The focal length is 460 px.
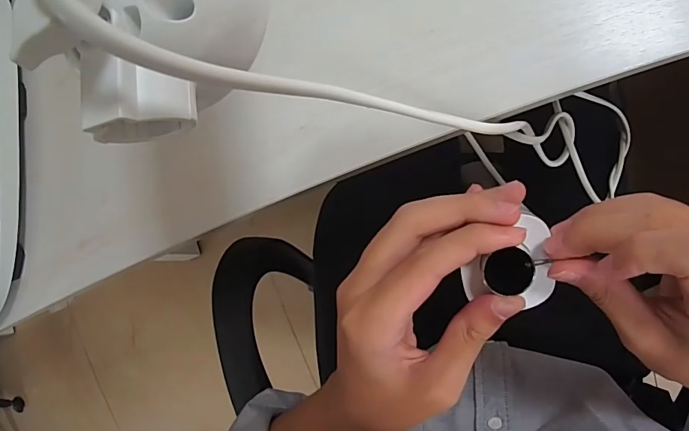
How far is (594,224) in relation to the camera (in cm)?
17.6

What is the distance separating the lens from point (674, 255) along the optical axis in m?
0.137

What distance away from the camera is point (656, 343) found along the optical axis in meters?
0.174

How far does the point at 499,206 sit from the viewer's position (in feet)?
0.646

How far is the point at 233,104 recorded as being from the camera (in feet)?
0.971

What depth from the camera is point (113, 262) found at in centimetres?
33.3

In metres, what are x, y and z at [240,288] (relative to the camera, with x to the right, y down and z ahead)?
(-0.123, 0.085, 0.530)

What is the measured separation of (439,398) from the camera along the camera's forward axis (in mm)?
204

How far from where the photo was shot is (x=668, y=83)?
0.731 meters

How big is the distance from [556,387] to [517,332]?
136 millimetres

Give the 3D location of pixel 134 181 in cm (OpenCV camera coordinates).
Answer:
(-15.9, -2.5, 32.1)

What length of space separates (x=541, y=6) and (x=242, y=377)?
48.6cm

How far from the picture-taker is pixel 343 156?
0.281 m

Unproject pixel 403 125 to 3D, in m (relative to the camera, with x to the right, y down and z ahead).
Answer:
(0.035, -0.054, 0.272)
